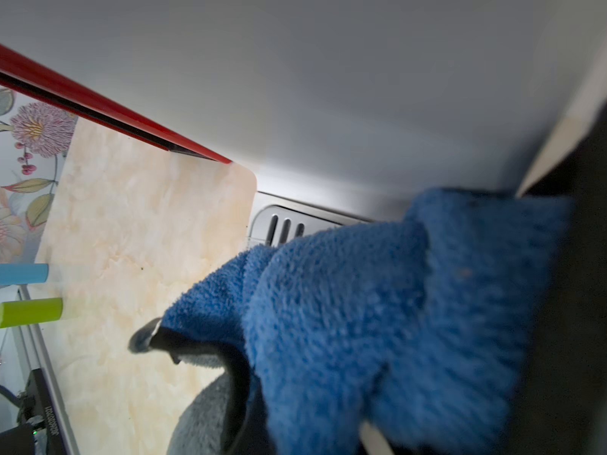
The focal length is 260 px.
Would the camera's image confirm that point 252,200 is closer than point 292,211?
No

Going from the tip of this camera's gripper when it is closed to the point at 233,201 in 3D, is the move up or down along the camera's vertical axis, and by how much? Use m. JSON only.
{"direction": "up", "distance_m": 0.067}

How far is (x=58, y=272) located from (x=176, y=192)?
11.87 inches

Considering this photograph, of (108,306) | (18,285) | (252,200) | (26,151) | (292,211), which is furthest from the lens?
(18,285)

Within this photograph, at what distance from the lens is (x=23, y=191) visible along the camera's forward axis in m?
0.438

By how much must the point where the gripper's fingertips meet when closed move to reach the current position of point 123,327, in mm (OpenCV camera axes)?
(-185, 49, 165)

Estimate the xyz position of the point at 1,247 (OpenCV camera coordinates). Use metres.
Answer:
(-0.552, 0.035, 0.443)

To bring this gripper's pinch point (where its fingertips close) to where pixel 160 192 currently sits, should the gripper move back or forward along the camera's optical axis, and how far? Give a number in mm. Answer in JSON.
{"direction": "forward", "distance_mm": 157}

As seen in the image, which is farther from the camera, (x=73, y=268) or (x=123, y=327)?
(x=73, y=268)

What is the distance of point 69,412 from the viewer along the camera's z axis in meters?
0.297

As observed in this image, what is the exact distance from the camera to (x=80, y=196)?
0.362 meters

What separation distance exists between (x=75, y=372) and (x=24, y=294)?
255mm

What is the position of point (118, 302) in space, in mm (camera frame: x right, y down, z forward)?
(-202, 76, 272)

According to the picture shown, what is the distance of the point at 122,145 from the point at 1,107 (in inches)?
10.90

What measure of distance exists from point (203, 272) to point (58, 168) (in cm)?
48.2

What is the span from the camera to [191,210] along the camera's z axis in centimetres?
22.3

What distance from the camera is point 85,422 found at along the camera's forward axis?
0.911 ft

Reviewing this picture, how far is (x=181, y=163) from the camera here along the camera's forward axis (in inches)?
9.44

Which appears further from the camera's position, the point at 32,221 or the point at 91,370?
the point at 32,221

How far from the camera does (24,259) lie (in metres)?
0.466

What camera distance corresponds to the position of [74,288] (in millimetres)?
337

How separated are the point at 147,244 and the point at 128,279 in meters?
0.046

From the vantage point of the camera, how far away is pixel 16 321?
1.044 ft

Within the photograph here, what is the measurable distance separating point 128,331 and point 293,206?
22.7 centimetres

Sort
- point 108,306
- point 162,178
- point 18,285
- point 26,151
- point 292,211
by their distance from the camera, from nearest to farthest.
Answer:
point 292,211, point 162,178, point 108,306, point 26,151, point 18,285

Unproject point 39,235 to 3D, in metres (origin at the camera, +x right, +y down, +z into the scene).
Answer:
(-0.514, 0.014, 0.475)

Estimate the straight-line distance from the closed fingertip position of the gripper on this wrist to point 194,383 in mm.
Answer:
144
